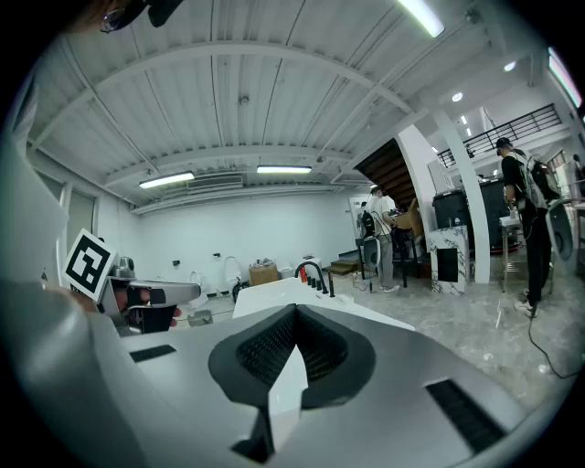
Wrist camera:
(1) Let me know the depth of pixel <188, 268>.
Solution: 3.91 metres
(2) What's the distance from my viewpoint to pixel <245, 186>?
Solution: 5.08 metres
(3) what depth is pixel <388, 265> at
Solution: 2.37 metres
